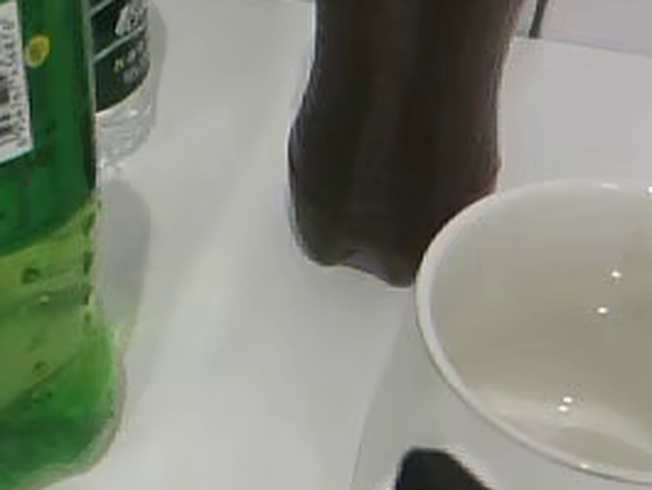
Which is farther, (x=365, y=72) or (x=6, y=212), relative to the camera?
(x=365, y=72)

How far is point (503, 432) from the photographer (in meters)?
0.21

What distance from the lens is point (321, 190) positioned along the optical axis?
0.35m

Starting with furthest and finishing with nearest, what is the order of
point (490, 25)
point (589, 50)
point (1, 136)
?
point (589, 50) → point (490, 25) → point (1, 136)

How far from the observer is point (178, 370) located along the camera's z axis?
32.1 cm

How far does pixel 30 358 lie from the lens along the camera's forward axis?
10.43 inches

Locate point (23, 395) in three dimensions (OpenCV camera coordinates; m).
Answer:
(-0.070, 0.035, 0.272)

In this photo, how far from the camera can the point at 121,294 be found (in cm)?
34.4

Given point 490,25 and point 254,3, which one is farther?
point 254,3

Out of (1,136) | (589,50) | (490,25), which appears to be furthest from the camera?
(589,50)

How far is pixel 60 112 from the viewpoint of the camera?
0.745 feet

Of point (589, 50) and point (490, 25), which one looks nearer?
point (490, 25)

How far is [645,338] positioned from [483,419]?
0.274ft

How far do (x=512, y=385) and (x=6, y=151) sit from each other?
0.14 meters

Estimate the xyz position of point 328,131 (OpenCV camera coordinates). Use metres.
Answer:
(0.000, -0.031, 0.341)

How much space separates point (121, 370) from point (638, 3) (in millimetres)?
234

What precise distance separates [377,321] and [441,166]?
47 millimetres

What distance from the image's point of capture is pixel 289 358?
0.33 metres

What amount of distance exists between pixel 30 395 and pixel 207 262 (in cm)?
9.5

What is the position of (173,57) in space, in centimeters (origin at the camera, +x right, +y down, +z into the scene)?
(-5.5, -6.8, 44.0)

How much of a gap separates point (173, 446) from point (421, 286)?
90mm

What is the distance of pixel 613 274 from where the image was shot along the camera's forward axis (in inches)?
11.06

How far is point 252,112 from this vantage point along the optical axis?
0.42m
